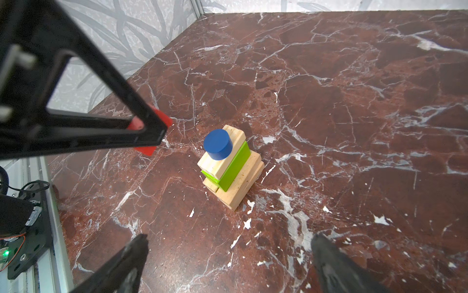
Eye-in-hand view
In the robot's wrist image, does the tool tip move up or down to aim at the blue disc at (218,145)?
Up
How far away does the wood block tower at (228,172) sit from the point where this was shot?
7.8 in
How far apart sideways are the gripper tips and the blue disc at (218,145), and in what direction?
Left: 0.3 in
Determine if the end effector, advanced 2 in along its pointing direction, would still be short of the blue disc at (218,145).
Yep
How far to the side of the end effector does the wood block tower at (228,172) lie?
Right: 0.1 in
